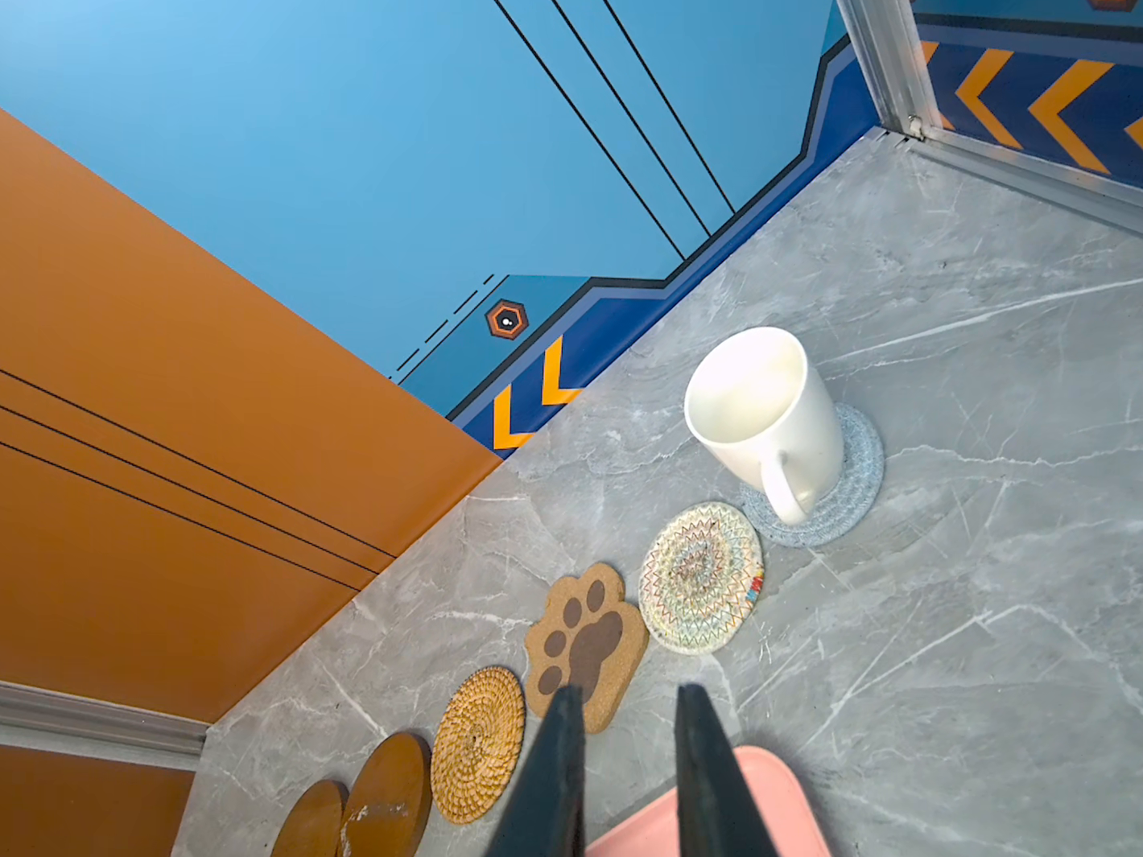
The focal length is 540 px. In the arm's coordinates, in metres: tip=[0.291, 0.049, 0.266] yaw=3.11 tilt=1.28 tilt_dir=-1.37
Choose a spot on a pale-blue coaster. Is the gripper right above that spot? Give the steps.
Pale-blue coaster: pixel (846, 503)
Spot straight below the gripper: (969, 838)
Offset right in the picture ≈ -0.010 m
Offset up in the picture ≈ 0.168 m
Picture right, in the arm's axes = (cos(yaw), sin(yaw)) = (cos(3.11), sin(3.11)) = (-1.000, 0.032)
Picture up, in the arm's axes = (-sin(yaw), cos(yaw)) = (-0.032, -1.000)
Move = offset right × picture right + offset up × picture up = -0.010 × (-1.000, 0.032) + 0.168 × (-0.032, -1.000) = (0.005, -0.168) m
New position = tip + move = (0.291, 0.049) + (0.005, -0.168) = (0.296, -0.119) m
Distance to move = √(0.005² + (-0.168)²) = 0.168 m
Lined up (within 0.02 m)? 0.168 ≥ 0.02, so no
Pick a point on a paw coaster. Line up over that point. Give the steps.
Paw coaster: pixel (588, 636)
Spot straight below the gripper: (969, 838)
Offset right in the picture ≈ -0.230 m
Offset up in the picture ≈ 0.134 m
Picture right, in the arm's axes = (cos(yaw), sin(yaw)) = (cos(3.11), sin(3.11)) = (-1.000, 0.032)
Picture up, in the arm's axes = (-sin(yaw), cos(yaw)) = (-0.032, -1.000)
Move = offset right × picture right + offset up × picture up = -0.230 × (-1.000, 0.032) + 0.134 × (-0.032, -1.000) = (0.226, -0.141) m
New position = tip + move = (0.291, 0.049) + (0.226, -0.141) = (0.517, -0.092) m
Distance to move = √(0.226² + (-0.141)²) = 0.266 m
Lined up before moving (within 0.02 m)? 0.266 ≥ 0.02, so no
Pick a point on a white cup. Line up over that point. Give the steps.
White cup: pixel (761, 379)
Spot straight below the gripper: (969, 838)
Offset right in the picture ≈ -0.027 m
Offset up in the picture ≈ 0.231 m
Picture right, in the arm's axes = (cos(yaw), sin(yaw)) = (cos(3.11), sin(3.11)) = (-1.000, 0.032)
Picture up, in the arm's axes = (-sin(yaw), cos(yaw)) = (-0.032, -1.000)
Move = offset right × picture right + offset up × picture up = -0.027 × (-1.000, 0.032) + 0.231 × (-0.032, -1.000) = (0.020, -0.232) m
New position = tip + move = (0.291, 0.049) + (0.020, -0.232) = (0.311, -0.183) m
Distance to move = √(0.020² + (-0.232)²) = 0.233 m
Lined up before moving (within 0.02 m)? 0.233 ≥ 0.02, so no
